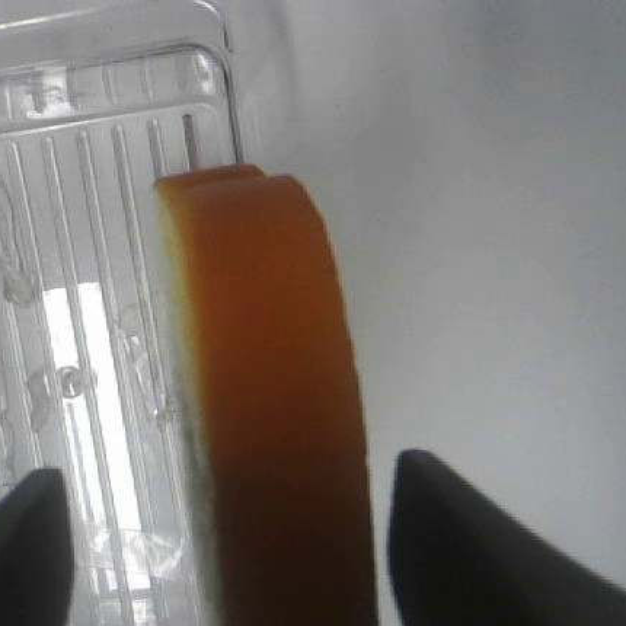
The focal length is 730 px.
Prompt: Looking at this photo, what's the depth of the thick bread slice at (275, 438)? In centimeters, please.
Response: 8.7

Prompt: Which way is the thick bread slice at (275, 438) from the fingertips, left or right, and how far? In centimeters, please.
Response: 0.6 to the right

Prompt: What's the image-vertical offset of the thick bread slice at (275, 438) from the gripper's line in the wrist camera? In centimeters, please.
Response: 2.8 up

